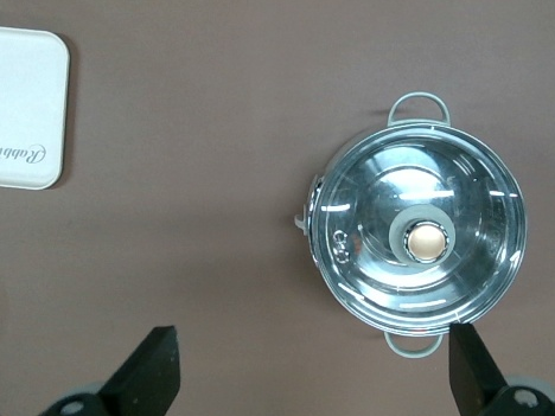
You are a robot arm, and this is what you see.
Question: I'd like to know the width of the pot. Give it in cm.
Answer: 25.0 cm.

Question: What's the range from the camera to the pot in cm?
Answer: 47.4 cm.

